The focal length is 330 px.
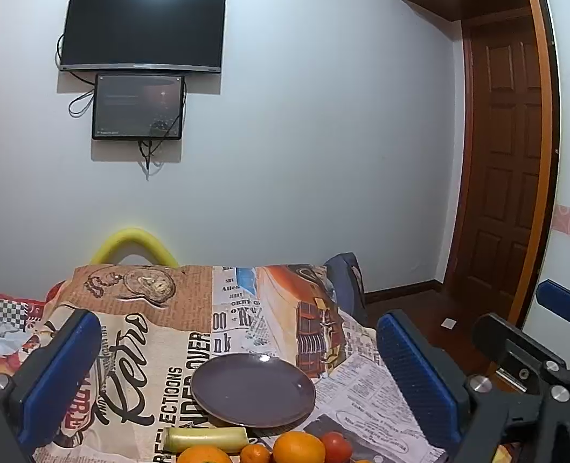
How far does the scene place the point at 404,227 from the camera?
6.896ft

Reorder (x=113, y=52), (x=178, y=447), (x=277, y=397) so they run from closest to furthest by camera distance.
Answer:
(x=178, y=447) → (x=277, y=397) → (x=113, y=52)

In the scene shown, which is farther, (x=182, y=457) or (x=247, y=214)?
(x=247, y=214)

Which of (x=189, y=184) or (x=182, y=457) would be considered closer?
(x=182, y=457)

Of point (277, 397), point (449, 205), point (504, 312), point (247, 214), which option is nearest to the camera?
point (277, 397)

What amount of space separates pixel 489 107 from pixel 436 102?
1.298 ft

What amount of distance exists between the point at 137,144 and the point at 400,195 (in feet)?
5.098

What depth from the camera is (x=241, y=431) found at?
1.212 ft

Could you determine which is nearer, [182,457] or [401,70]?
[182,457]

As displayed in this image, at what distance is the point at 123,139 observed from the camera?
125.0cm

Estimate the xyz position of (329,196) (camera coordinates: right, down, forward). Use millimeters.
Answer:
(248, -189, 1798)

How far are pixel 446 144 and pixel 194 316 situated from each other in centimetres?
211.9

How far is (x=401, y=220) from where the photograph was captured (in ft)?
6.805

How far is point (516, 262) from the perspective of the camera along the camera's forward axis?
5.637 ft

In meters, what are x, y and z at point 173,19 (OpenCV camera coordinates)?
(-0.463, -0.932, 1.179)

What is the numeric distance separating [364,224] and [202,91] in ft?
3.863

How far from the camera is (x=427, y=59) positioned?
1.877 meters

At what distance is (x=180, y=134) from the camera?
4.372 ft

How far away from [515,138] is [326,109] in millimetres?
1254

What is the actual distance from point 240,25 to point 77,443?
1.666 meters

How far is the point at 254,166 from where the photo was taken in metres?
1.578

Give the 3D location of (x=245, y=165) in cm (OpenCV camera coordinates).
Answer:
(-18.7, -31.7, 155.9)

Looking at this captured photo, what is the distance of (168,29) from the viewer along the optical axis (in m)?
1.182
